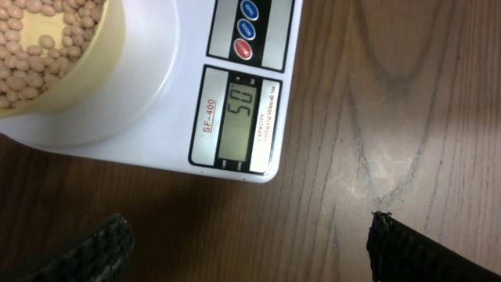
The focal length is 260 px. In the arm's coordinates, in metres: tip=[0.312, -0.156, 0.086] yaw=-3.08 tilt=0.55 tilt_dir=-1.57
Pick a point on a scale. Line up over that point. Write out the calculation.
Scale: at (149, 93)
Going straight down, the gripper lands at: (245, 197)
Gap right in the image ≈ -0.059 m
Gap up in the image ≈ 0.067 m
Image right, in the arm's axes = (cos(yaw), sin(yaw)) = (cos(-3.08), sin(-3.08)) = (-0.998, -0.062)
Image up, in the arm's axes = (-sin(yaw), cos(yaw)) = (0.062, -0.998)
Move = gap right * image right + gap up * image up = -0.059 * (-0.998, -0.062) + 0.067 * (0.062, -0.998) = (0.063, -0.063) m
New position = tip + move = (0.312, -0.156) + (0.063, -0.063) = (0.375, -0.219) m
Length of the move = sqrt(0.063^2 + (-0.063)^2) = 0.089 m
Lined up already (within 0.02 m)? 0.089 >= 0.02, so no
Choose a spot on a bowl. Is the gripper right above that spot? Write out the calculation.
Bowl: at (102, 47)
Going straight down, the gripper lands at: (245, 197)
Gap right in the image ≈ -0.069 m
Gap up in the image ≈ 0.078 m
Image right, in the arm's axes = (cos(yaw), sin(yaw)) = (cos(-3.08), sin(-3.08)) = (-0.998, -0.062)
Image up, in the arm's axes = (-sin(yaw), cos(yaw)) = (0.062, -0.998)
Move = gap right * image right + gap up * image up = -0.069 * (-0.998, -0.062) + 0.078 * (0.062, -0.998) = (0.074, -0.074) m
New position = tip + move = (0.312, -0.156) + (0.074, -0.074) = (0.386, -0.230) m
Length of the move = sqrt(0.074^2 + (-0.074)^2) = 0.105 m
Lined up (within 0.02 m)? 0.105 >= 0.02, so no
